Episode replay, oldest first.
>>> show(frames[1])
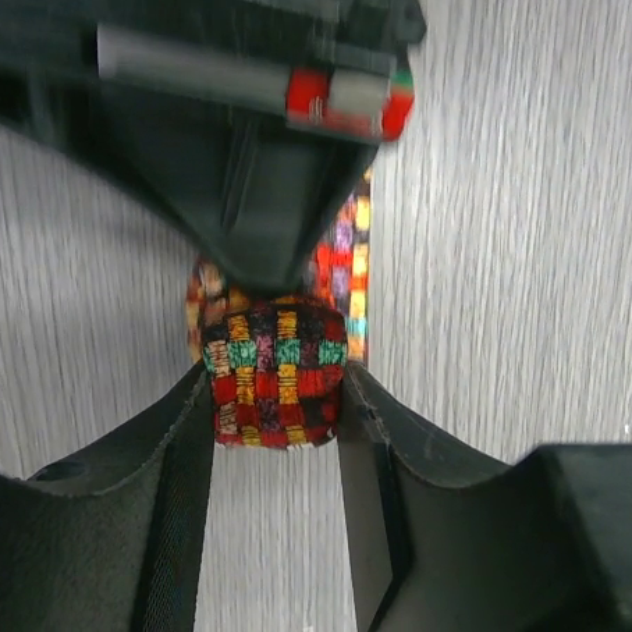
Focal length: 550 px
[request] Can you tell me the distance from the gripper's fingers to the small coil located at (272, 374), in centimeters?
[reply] around 1.6 centimetres
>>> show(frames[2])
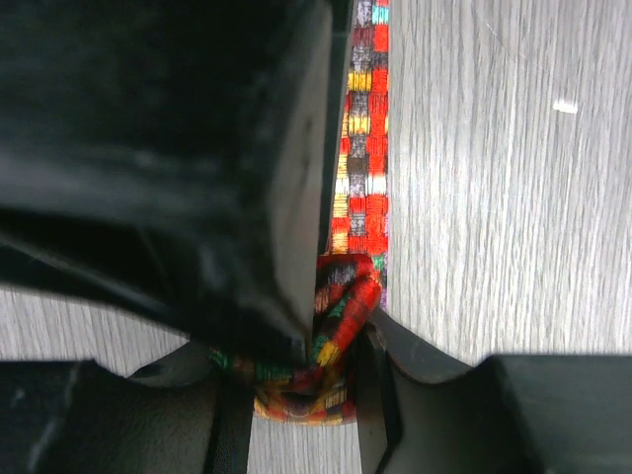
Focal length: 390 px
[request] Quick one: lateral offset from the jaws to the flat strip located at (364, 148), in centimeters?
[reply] right by 1.9 centimetres
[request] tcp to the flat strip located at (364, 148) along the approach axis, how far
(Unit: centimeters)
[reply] around 2.2 centimetres
